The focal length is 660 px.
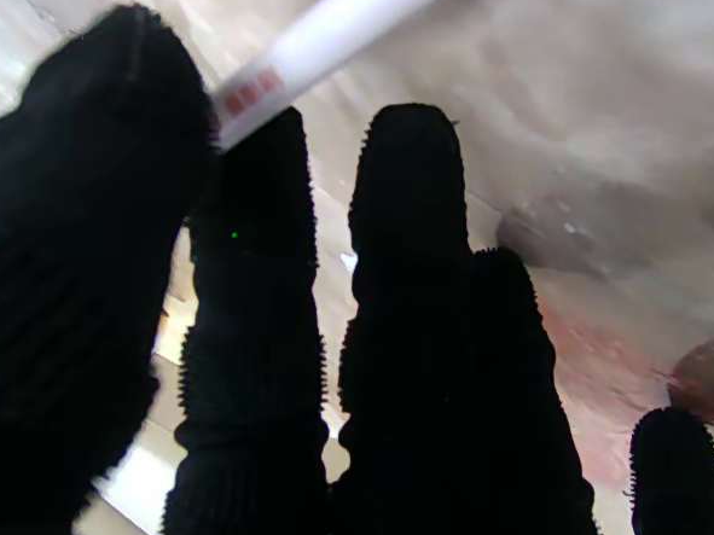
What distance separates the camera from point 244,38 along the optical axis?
0.16 metres

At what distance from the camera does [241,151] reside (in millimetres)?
126

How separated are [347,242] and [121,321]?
0.16 m

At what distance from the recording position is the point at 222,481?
11.2cm

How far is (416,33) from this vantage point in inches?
4.63

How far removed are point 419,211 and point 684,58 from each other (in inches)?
1.80

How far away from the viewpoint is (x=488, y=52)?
0.357 feet

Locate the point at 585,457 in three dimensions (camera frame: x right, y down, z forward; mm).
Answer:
(77, 63, 217)

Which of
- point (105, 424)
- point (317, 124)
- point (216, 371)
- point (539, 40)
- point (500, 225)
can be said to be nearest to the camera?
point (105, 424)

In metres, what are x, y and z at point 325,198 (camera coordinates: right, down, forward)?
(-0.009, -0.021, 0.201)

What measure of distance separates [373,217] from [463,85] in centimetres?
3.0

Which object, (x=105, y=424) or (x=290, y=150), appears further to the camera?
(x=290, y=150)

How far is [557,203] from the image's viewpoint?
0.13m

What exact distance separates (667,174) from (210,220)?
81mm

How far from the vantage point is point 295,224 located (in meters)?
0.13

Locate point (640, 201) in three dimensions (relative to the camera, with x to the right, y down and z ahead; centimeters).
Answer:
(4.8, -1.1, 11.0)

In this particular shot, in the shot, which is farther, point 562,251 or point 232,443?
point 562,251

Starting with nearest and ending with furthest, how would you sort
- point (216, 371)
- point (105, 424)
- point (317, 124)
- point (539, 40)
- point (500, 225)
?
point (105, 424)
point (539, 40)
point (216, 371)
point (500, 225)
point (317, 124)

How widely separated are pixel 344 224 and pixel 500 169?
3.22 inches

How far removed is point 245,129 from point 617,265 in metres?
0.08

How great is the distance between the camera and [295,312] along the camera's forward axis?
131 mm

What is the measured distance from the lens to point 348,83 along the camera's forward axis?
145 mm

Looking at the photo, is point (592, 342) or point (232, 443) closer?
point (232, 443)
